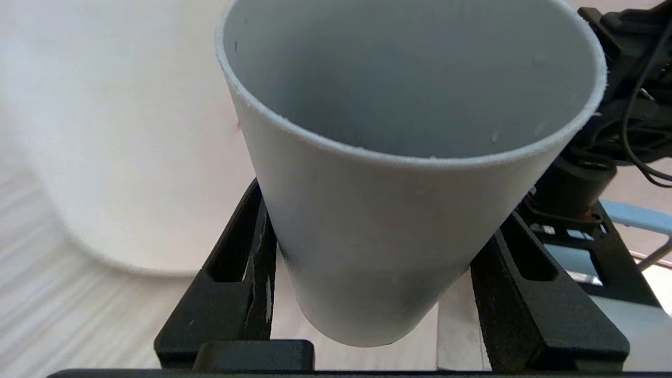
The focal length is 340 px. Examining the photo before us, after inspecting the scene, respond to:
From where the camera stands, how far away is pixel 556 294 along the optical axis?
3.05 inches

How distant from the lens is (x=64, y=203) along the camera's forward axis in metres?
0.225

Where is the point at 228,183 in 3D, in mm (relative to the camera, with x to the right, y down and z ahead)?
(-63, -6, 199)

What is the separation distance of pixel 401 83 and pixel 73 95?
149 millimetres

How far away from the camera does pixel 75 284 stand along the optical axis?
0.238m

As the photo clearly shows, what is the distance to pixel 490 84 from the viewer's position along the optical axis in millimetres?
91

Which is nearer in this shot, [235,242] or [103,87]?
[235,242]

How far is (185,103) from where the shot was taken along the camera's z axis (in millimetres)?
158

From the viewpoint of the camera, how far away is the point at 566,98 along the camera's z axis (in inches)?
2.74

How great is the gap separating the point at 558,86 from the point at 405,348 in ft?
0.709

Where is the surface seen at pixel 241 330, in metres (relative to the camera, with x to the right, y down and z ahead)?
(-0.020, 0.029, 0.072)

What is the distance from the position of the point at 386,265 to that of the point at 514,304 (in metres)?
0.033

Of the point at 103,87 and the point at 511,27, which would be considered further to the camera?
the point at 103,87

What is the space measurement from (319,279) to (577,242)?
0.458 meters

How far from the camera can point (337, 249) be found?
7.3 centimetres

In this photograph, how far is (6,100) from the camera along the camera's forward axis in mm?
171

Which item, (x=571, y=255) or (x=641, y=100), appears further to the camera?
(x=571, y=255)
